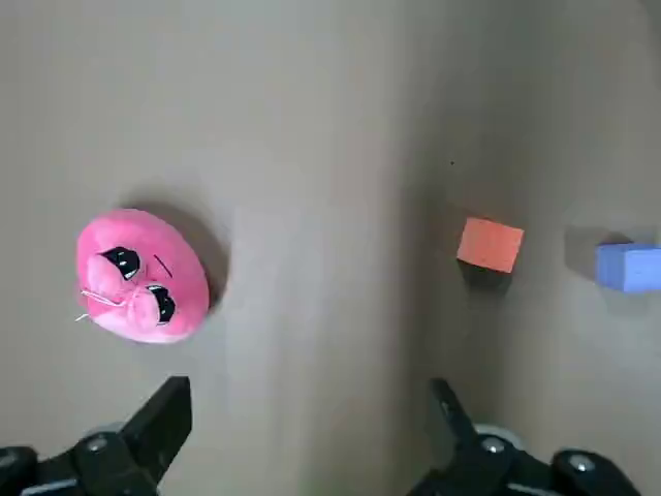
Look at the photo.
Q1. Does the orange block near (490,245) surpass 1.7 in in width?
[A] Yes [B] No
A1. A

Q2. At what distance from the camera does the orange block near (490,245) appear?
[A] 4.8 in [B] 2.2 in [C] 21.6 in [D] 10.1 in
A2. C

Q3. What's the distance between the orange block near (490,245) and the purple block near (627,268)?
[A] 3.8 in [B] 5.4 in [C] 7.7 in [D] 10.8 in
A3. C

